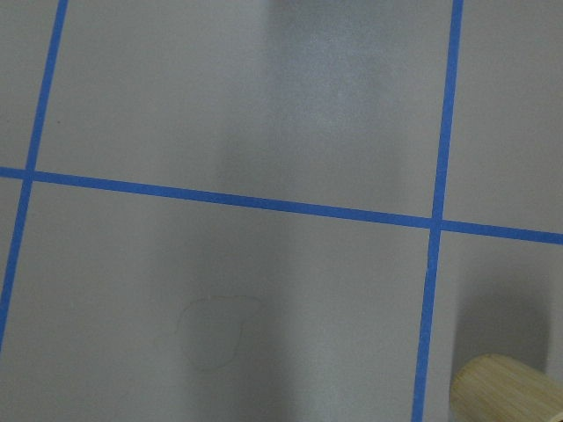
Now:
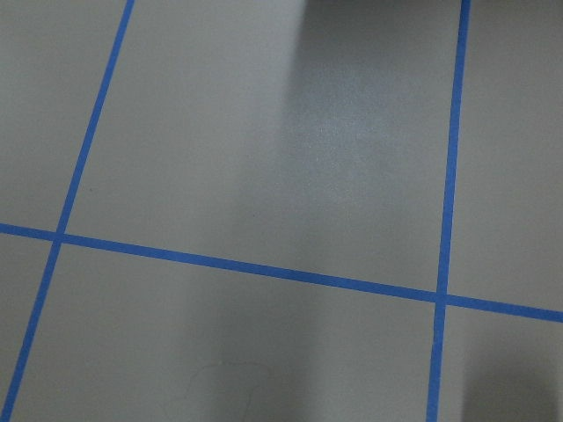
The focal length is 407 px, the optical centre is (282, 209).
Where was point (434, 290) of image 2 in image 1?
[428, 216]
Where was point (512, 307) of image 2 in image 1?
[510, 230]
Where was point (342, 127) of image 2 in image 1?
[331, 42]
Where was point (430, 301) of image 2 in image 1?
[424, 228]
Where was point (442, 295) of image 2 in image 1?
[438, 221]
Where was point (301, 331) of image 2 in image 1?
[291, 262]
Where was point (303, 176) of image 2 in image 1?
[289, 99]
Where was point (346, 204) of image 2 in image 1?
[336, 128]
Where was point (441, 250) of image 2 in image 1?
[437, 174]
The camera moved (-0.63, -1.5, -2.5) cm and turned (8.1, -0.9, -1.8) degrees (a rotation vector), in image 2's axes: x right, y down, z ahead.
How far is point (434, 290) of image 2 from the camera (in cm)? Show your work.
Match in image 1: (428, 216)
Lens distortion: small
Corrected for the turn = (428, 216) rotated by (-8.1, 0.9, 1.8) degrees = (436, 279)
Shift in y = 279 - 290 = -11 px
Pixels from centre = 279 - 209 = 70 px
Depth = (focal length · move down - pixels from centre · move ahead) / shift = (407 · (-1.5) - 70 · (-2.5)) / (-11) = (-610.5 - (-175)) / (-11) = -435.5 / (-11) = 39.6 cm
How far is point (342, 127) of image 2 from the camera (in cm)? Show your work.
Match in image 1: (331, 42)
Lens distortion: small
Corrected for the turn = (331, 42) rotated by (-8.1, 0.9, 1.8) degrees = (339, 107)
Shift in y = 107 - 127 = -20 px
Pixels from centre = 107 - 209 = -102 px
Depth = (focal length · move down - pixels from centre · move ahead) / shift = (407 · (-1.5) - (-102) · (-2.5)) / (-20) = (-610.5 - 255) / (-20) = -865.5 / (-20) = 43.3 cm
